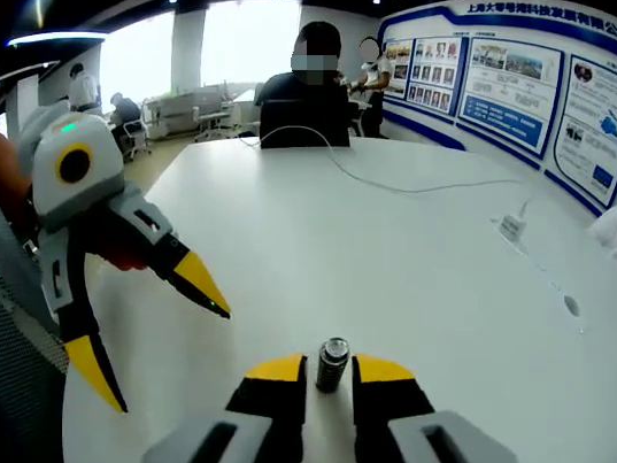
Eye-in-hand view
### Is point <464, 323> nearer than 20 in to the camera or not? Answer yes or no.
yes

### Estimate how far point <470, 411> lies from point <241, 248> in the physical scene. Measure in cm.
about 26.5 cm

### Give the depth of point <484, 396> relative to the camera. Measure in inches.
about 4.6 in

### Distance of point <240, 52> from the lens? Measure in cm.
about 325.4 cm

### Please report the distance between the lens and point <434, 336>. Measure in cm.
about 17.1 cm

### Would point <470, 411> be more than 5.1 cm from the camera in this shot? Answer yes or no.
yes

